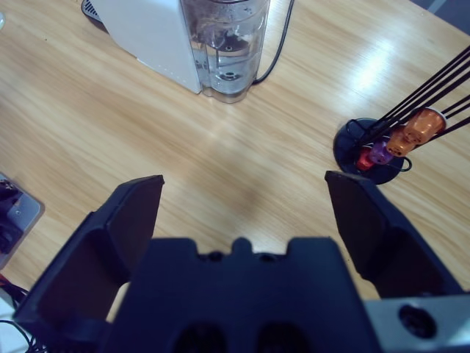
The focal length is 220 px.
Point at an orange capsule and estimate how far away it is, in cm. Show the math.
Pixel: (428, 121)
Edge pixels: (415, 115), (432, 136)
Apparent span = sqrt((432 - 415)^2 + (136 - 115)^2) = 27 px
Real span ≈ 2.6 cm
Depth = focal length * real span / apparent span = 220 * 2.6 / 27 = 21.2 cm
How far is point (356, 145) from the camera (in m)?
0.335
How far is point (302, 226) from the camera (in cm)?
32.4
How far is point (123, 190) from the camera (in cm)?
8.7
